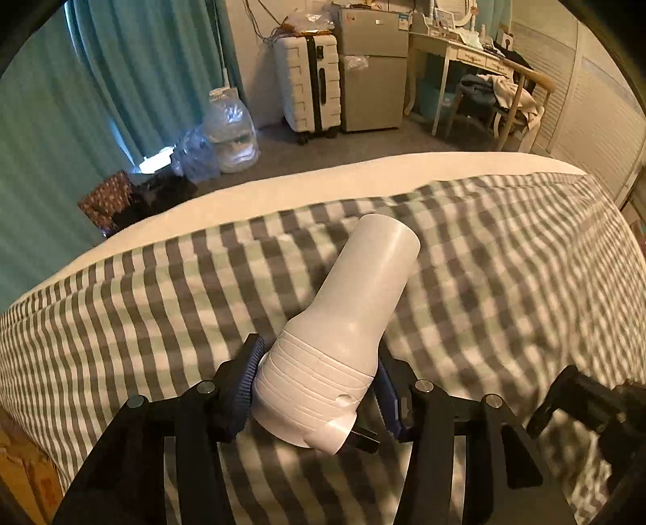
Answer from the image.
From this vantage point, how far off is the surface at (388, 265)?
About 4.2 inches
In this picture, how far from the camera is the surface at (187, 451)?
About 1.8 inches
From where the camera is, is the surface at (518, 288) the more distant one compared to the surface at (349, 101)? (Y/N)
N
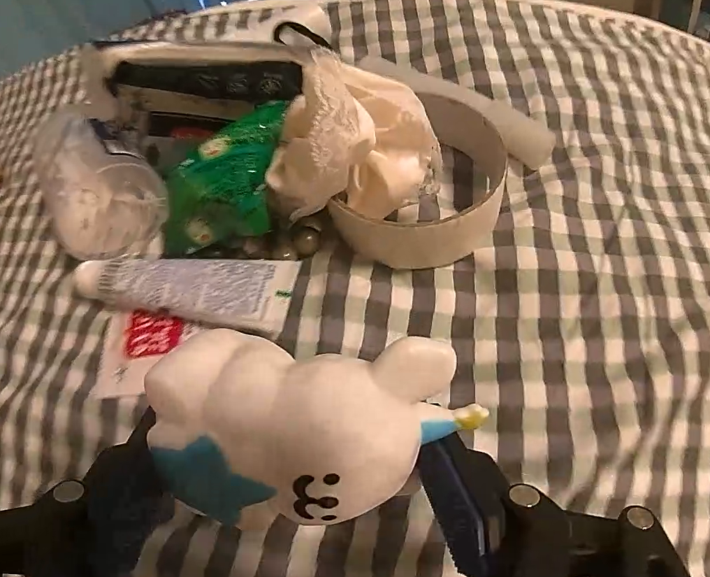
From this vantage point, how far off is the surface at (616, 351)?
About 5.9 inches
In this picture, how far from the camera is the surface at (298, 451)?
About 3.0 inches
From where the camera is, is the surface at (423, 1) the more distant one compared to the surface at (419, 185)? (Y/N)
Y
